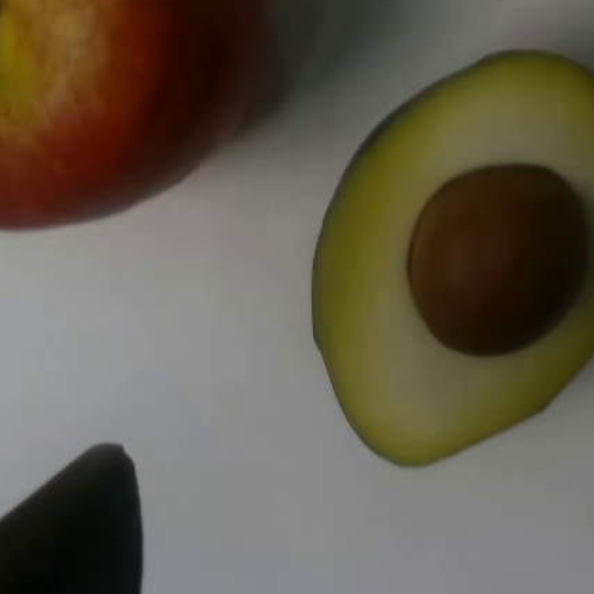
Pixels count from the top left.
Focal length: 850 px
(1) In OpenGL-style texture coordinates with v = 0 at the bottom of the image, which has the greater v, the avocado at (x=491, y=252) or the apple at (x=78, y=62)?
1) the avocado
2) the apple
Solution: 2
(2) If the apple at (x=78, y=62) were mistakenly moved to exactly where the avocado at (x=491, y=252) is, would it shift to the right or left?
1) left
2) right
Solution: 2
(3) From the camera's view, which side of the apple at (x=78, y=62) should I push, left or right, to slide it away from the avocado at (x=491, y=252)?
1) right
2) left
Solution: 1
